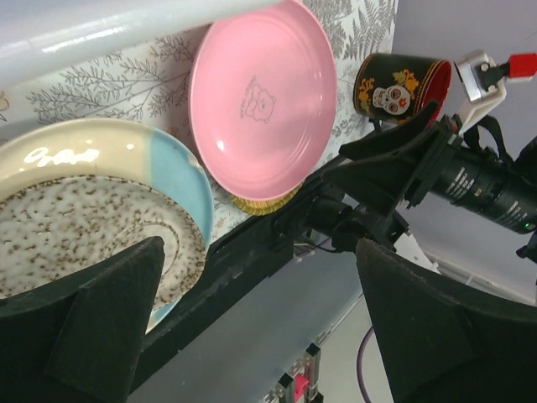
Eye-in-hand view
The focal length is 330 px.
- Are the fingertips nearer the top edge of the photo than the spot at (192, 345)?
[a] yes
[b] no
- [a] yes
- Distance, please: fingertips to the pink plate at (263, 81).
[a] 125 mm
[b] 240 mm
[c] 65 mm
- [b] 240 mm
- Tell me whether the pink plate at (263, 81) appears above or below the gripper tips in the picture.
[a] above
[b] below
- [a] above
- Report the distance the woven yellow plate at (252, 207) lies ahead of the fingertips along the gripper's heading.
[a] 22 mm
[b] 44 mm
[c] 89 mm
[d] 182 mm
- [d] 182 mm
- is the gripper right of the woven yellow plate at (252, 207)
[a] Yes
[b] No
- [a] Yes
